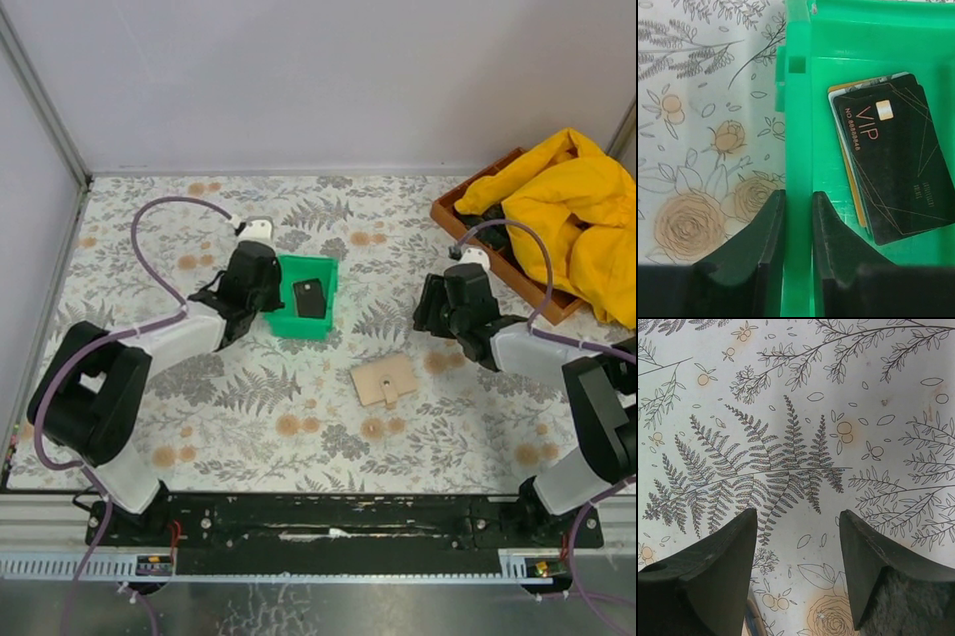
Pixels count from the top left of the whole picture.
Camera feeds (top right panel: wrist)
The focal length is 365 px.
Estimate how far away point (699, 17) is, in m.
0.216
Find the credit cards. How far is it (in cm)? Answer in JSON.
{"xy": [893, 159], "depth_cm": 20.8}
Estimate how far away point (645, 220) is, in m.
0.204
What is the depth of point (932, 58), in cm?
21.4
